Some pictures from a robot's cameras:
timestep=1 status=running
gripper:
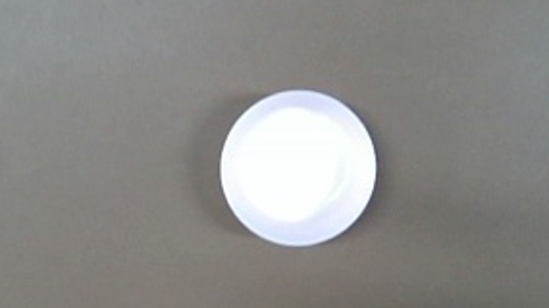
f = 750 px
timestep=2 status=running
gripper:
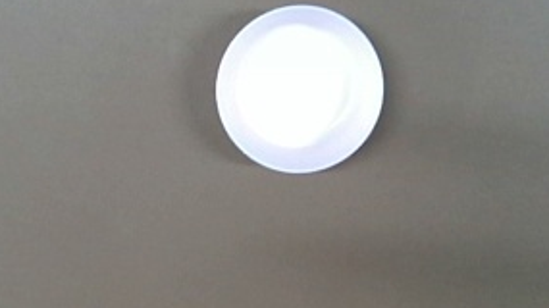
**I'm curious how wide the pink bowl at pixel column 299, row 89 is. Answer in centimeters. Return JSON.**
{"estimate_cm": 12.5}

